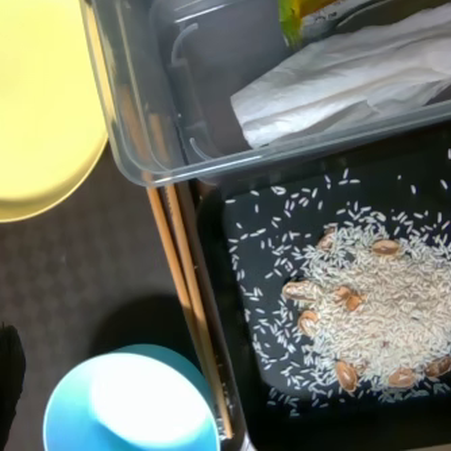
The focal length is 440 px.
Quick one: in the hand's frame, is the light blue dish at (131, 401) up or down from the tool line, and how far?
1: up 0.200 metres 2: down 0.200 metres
2
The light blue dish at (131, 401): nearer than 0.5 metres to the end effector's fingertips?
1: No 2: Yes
2
